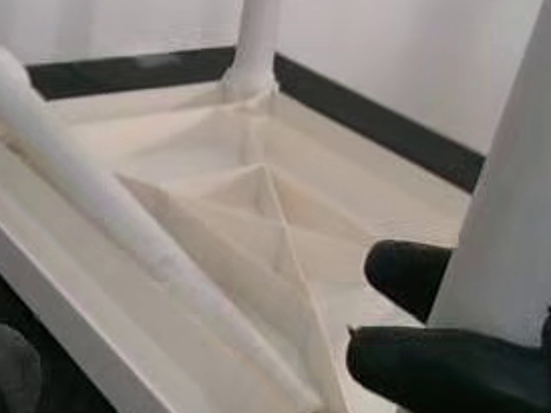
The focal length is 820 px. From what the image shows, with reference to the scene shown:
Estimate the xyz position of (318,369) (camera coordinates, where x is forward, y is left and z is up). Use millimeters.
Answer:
(408, -21, -82)

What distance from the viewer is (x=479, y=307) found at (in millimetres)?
228

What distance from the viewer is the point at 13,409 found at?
0.087 meters

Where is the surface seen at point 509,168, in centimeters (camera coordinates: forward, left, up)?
(21.5, -6.0, 1.0)

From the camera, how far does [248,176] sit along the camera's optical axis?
1.843 feet

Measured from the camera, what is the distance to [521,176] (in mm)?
212

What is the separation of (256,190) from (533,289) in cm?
35.1

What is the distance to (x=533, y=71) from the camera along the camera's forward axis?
0.206 metres

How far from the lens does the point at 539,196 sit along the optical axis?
0.689 feet

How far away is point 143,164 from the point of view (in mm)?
583

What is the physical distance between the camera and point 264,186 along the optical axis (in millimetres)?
557

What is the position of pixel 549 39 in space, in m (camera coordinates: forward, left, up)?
(0.201, -0.066, 0.040)

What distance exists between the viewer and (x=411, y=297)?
0.284 meters
